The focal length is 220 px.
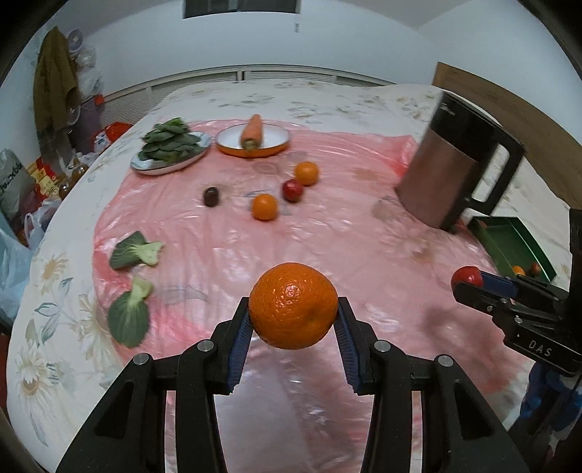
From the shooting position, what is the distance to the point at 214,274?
9.56 inches

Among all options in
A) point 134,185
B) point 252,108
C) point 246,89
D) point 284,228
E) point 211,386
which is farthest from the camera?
point 246,89

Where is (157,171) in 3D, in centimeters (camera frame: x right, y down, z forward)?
(-26.2, -14.4, 36.0)

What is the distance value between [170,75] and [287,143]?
173.3 centimetres

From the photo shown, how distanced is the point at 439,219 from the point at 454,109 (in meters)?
0.205

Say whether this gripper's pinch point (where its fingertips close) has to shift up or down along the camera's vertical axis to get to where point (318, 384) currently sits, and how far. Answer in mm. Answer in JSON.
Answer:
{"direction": "down", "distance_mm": 91}

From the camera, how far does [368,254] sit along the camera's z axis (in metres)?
0.277

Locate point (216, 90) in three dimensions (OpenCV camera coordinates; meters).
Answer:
(-0.367, -0.755, 0.851)

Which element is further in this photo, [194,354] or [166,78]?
[166,78]

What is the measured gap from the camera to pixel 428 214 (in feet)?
1.170

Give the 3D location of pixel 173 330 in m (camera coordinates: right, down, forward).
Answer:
(-0.122, 0.087, 0.195)

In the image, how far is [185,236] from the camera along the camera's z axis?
10.73 inches

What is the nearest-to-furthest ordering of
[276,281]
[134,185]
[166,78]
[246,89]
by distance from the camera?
[276,281] < [134,185] < [246,89] < [166,78]

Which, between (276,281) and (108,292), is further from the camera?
(108,292)

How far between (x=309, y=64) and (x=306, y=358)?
2.085 m

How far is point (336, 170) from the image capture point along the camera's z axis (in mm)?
412

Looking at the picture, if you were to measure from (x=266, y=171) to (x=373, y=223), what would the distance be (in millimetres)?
208

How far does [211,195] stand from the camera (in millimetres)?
307

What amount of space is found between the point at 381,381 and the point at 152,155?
18.47 inches

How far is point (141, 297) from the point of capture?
0.670ft

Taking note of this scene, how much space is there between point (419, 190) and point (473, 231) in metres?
0.150

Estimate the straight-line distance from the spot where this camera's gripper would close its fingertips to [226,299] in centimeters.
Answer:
12.0

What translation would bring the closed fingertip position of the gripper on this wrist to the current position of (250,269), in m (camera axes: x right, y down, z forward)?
(-0.047, -0.007, 0.122)

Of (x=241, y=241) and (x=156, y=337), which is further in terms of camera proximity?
(x=241, y=241)

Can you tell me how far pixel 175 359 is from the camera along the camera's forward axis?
0.071m

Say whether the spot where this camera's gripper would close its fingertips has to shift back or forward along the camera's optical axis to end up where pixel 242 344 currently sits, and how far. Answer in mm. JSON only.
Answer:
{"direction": "back", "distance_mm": 43}

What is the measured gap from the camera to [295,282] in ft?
0.331
